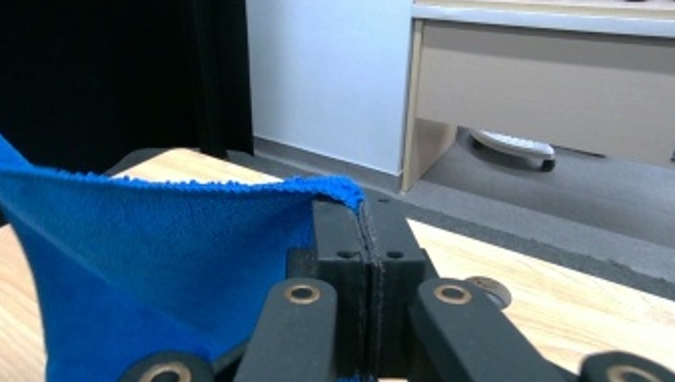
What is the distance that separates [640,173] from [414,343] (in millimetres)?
2217

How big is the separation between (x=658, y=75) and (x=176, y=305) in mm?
1430

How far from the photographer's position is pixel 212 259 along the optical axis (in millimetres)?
141

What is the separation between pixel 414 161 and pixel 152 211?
1.668 metres

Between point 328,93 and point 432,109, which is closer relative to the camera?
point 432,109

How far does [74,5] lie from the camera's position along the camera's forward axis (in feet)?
4.212

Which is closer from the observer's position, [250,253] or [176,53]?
[250,253]

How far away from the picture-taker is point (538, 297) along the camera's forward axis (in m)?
0.439

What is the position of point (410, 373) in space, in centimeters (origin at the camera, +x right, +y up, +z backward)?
(1.3, -3.3, -7.9)

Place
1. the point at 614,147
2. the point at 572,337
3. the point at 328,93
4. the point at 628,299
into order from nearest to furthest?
the point at 572,337 → the point at 628,299 → the point at 614,147 → the point at 328,93

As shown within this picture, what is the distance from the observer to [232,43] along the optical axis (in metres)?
1.651

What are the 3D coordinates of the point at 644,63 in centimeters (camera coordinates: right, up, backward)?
(82.1, 34.3, -121.1)

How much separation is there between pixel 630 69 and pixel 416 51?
619 millimetres

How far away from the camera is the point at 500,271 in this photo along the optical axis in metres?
0.474

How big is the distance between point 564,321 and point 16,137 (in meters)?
1.471

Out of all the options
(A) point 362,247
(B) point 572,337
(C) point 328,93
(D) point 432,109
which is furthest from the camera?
(C) point 328,93

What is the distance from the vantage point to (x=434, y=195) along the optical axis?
174.8cm

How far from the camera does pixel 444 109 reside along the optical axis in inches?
61.94

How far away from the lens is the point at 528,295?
0.442 meters

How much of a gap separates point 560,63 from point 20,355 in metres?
1.433

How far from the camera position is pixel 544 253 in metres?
1.435

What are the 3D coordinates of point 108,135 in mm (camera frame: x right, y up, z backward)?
(-816, 200, -1501)

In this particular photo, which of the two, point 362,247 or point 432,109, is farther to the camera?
point 432,109
